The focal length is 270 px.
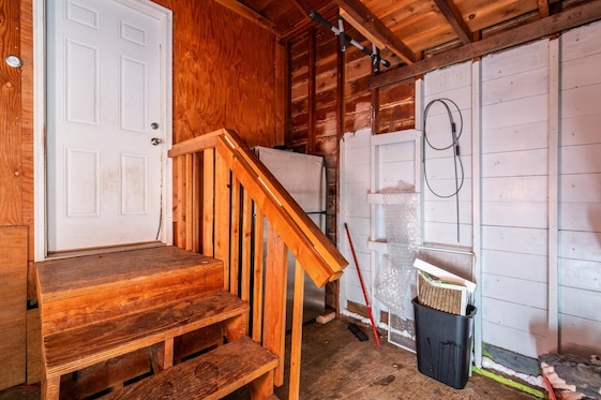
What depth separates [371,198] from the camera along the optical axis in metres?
2.57

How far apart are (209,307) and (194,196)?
3.14 feet

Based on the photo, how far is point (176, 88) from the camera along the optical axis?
8.01 feet

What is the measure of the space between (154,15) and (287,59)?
152 cm

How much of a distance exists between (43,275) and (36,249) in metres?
0.48

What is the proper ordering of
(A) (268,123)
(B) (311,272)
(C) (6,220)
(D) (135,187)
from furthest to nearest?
(A) (268,123) → (D) (135,187) → (C) (6,220) → (B) (311,272)

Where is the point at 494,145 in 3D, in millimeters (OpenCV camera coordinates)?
(1384, -389, 1987)

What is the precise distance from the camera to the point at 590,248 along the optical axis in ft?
5.43

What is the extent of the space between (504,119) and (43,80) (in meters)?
3.17

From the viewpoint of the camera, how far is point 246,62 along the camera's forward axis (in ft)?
9.80

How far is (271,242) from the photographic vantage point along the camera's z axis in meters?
1.37

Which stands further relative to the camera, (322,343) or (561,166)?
(322,343)

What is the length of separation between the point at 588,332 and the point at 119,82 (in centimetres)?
363

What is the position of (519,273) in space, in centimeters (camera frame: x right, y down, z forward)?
(148, 50, 189)

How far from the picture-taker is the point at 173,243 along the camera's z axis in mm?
2399

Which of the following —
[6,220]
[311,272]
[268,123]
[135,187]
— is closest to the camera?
[311,272]

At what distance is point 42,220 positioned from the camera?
5.91 feet

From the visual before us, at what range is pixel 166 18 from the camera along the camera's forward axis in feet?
7.90

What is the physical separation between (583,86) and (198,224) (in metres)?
2.68

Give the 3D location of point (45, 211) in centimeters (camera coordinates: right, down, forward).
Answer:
(-174, 8, 182)

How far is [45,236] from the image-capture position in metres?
1.82

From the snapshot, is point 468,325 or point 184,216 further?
point 184,216

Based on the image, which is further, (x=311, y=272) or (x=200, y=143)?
(x=200, y=143)
